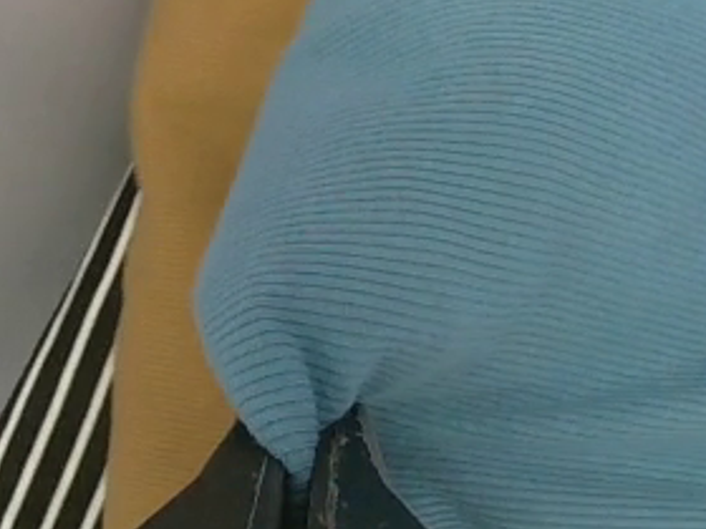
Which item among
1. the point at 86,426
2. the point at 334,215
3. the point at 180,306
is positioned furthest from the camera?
the point at 86,426

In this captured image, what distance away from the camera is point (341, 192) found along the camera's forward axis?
0.400 feet

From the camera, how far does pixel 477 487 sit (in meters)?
0.14

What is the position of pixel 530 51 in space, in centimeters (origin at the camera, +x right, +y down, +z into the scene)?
(2.4, -2.9, 13.2)

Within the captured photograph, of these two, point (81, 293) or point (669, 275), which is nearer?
point (669, 275)

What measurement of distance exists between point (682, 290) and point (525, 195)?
1.11 inches

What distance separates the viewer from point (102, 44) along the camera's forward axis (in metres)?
0.24

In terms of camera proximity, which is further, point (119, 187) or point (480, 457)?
point (119, 187)

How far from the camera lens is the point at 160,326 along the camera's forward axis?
21.9cm

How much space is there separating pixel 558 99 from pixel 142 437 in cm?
13.0

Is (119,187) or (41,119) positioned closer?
(41,119)

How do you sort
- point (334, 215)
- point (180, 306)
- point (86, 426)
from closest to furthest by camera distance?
point (334, 215) < point (180, 306) < point (86, 426)

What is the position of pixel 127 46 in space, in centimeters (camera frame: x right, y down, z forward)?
(-5.7, -5.5, 24.8)

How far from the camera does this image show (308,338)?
0.12 meters

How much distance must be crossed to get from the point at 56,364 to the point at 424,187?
0.16 m

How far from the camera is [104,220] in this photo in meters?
0.27

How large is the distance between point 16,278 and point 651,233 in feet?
0.59

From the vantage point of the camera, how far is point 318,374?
0.399 feet

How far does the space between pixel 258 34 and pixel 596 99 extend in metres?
0.10

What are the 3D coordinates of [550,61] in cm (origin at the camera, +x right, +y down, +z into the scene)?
(2.7, -2.7, 13.2)

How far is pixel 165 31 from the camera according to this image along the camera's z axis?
22.4 centimetres

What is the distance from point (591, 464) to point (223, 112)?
12.0cm

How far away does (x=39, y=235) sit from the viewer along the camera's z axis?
0.845 feet
